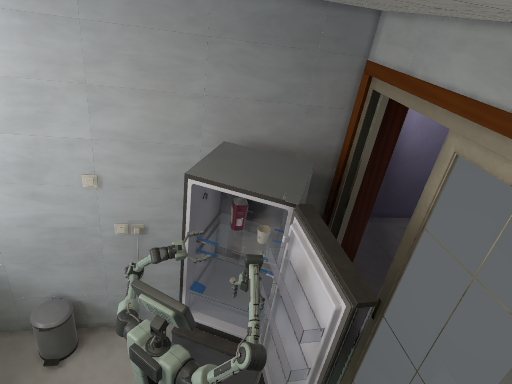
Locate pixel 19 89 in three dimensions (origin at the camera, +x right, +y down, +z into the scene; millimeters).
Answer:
(-1200, -520, 1713)

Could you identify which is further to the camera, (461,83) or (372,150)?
(372,150)

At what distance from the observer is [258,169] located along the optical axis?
171.9cm

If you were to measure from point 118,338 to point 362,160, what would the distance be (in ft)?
7.258

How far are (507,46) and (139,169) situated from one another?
1827mm

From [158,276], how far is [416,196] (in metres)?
3.699

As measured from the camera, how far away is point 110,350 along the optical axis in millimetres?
2484

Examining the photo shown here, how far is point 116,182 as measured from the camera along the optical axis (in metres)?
2.059

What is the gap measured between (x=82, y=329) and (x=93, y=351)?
0.232 meters

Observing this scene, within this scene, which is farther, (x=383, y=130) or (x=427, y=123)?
(x=427, y=123)

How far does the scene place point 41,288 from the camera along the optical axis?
2.357 m

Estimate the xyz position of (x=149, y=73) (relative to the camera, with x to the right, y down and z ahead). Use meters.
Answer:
(-0.563, -0.626, 1.783)

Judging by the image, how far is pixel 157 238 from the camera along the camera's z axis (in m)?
2.318

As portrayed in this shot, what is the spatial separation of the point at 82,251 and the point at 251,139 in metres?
1.359

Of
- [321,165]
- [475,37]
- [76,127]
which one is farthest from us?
[321,165]

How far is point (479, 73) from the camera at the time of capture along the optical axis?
121.5 centimetres

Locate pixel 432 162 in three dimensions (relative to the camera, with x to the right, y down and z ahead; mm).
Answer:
(2311, -386, 4421)

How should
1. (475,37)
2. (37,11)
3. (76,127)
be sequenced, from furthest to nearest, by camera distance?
(76,127) > (37,11) > (475,37)

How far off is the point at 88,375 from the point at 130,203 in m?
1.240

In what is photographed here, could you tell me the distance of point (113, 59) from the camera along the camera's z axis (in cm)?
172.0

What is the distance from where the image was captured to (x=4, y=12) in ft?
5.070

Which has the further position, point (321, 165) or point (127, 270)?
point (321, 165)

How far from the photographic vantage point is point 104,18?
162.5 cm
